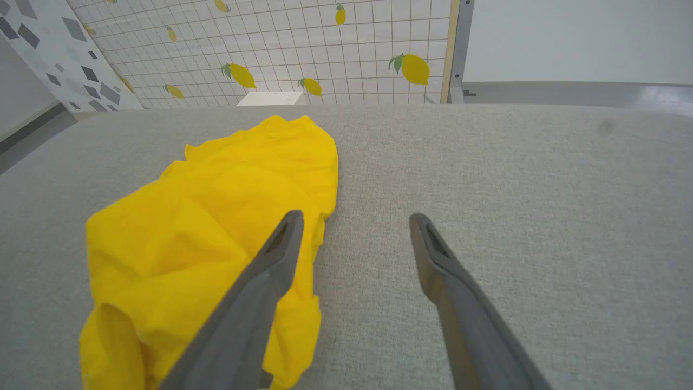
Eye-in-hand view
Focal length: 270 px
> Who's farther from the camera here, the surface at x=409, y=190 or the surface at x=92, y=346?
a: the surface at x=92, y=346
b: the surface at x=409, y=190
b
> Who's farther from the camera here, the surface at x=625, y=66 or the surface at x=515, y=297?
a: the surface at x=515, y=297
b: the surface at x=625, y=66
b
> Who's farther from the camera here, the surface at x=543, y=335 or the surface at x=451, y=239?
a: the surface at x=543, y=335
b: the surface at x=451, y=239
b
